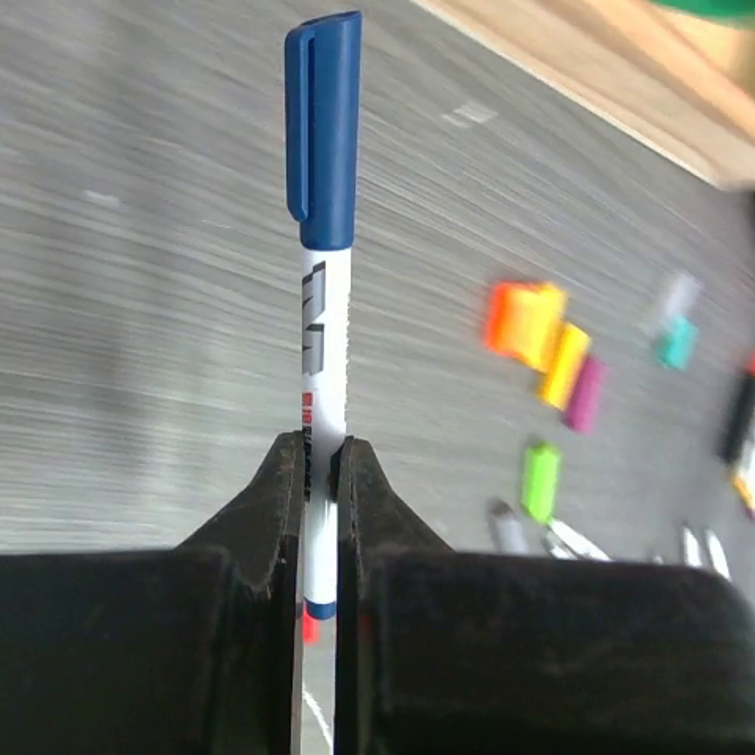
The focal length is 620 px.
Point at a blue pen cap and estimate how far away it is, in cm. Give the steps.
Position in the image: (323, 46)
Edges: (287, 130), (357, 130)
Apparent size = 357 − 287 = 70 px
Physical size ≈ 1.3 cm
Distance = focal length × physical size ÷ apparent size = 620 × 1.3 ÷ 70 = 11.5 cm
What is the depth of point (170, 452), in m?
0.205
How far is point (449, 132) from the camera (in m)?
0.256
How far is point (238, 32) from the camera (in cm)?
19.4
